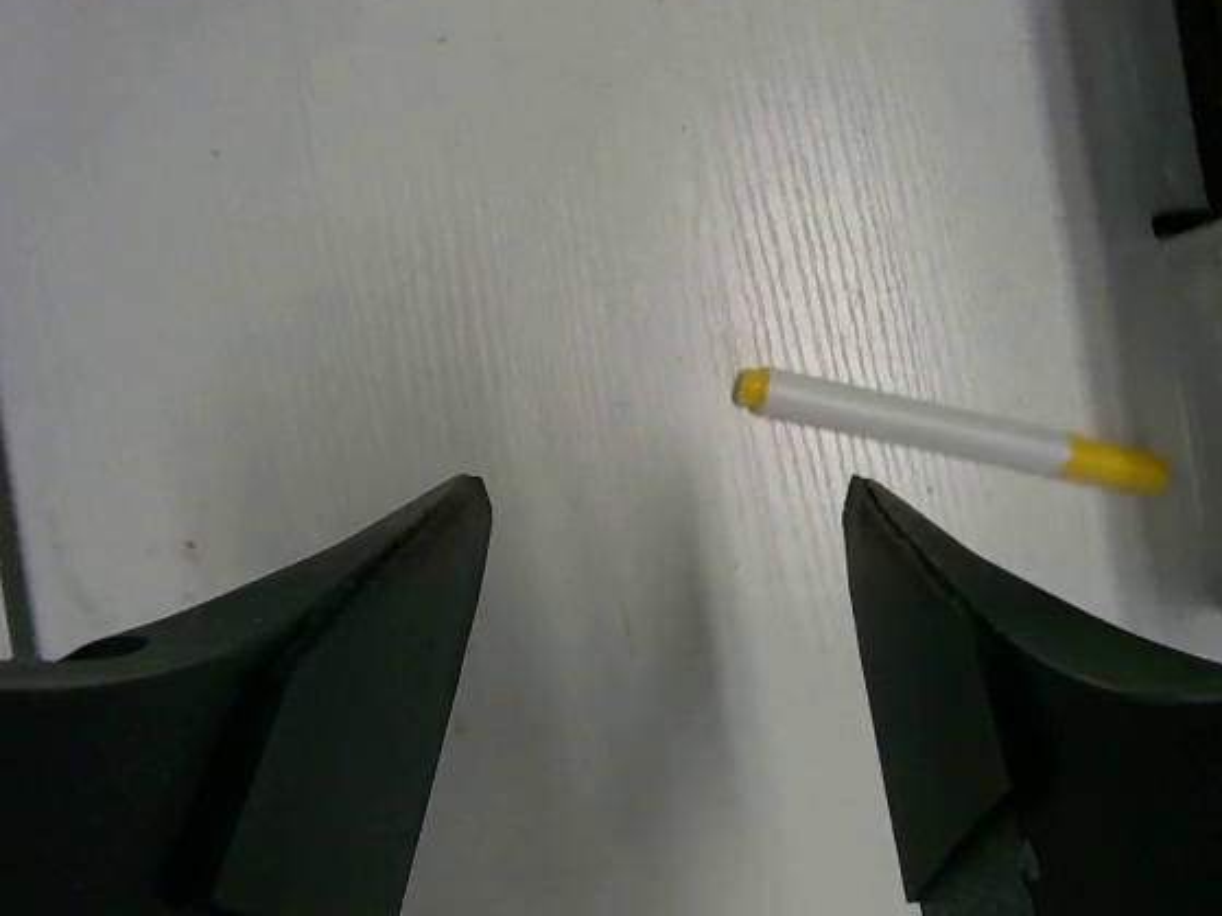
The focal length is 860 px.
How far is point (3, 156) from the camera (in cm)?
23.3
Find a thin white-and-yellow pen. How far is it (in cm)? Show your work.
Location: (774, 392)
Opposite edges: (735, 385), (1169, 479)
Apparent span = sqrt((1169 - 735)**2 + (479 - 385)**2) = 444 px
True span ~ 12.6 cm
Depth = focal length * true span / apparent span = 860 * 12.6 / 444 = 24.4 cm
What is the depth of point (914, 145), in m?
0.25
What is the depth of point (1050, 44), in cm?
24.9
